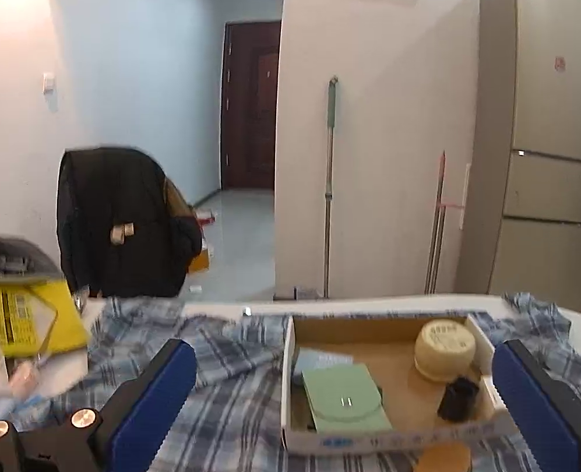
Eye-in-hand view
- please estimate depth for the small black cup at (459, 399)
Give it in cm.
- 29.5 centimetres.
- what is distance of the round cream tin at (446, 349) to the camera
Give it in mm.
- 358 millimetres.
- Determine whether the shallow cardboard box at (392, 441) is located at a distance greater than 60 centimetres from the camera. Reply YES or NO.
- NO.
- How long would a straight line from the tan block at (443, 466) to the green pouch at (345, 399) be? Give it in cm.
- 11.9 centimetres.
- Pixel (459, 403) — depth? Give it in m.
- 0.295 metres.
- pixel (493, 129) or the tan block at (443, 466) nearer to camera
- The tan block at (443, 466).
